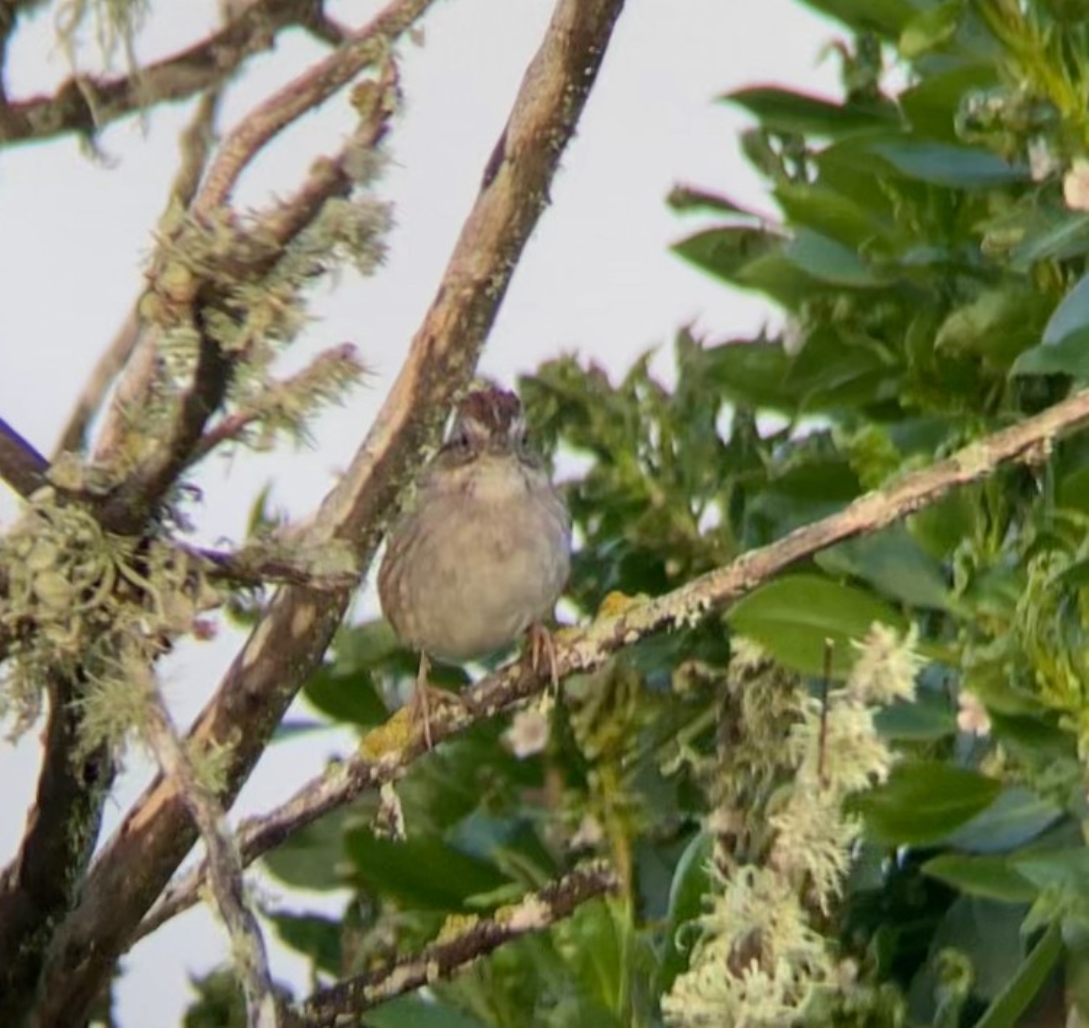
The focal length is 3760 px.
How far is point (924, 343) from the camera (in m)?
0.888
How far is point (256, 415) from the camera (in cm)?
74.7
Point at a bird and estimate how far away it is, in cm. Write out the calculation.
Location: (476, 548)
Edges: (430, 748), (508, 391)
Size in the image = √((508 − 430)² + (748 − 391)²) = 365 px
Physical size ≈ 10.6 cm
Distance = focal length × physical size / size in the image = 3760 × 10.6 / 365 = 109.2 cm
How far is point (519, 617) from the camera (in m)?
1.065
